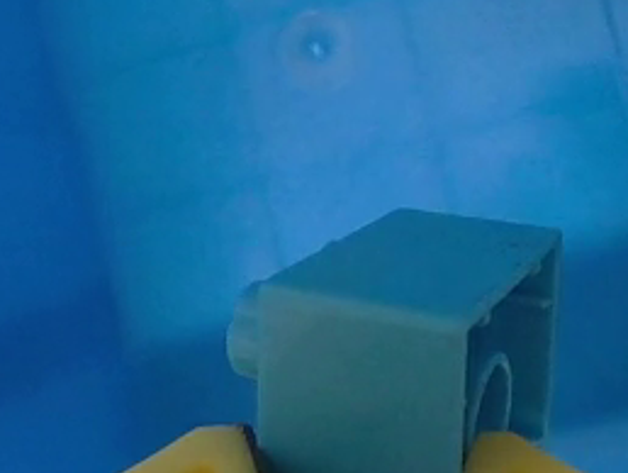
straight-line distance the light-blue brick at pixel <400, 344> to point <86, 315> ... 0.154 m
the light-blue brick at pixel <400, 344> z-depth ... 0.077 m
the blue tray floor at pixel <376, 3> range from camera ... 0.208 m
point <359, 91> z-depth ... 0.212 m
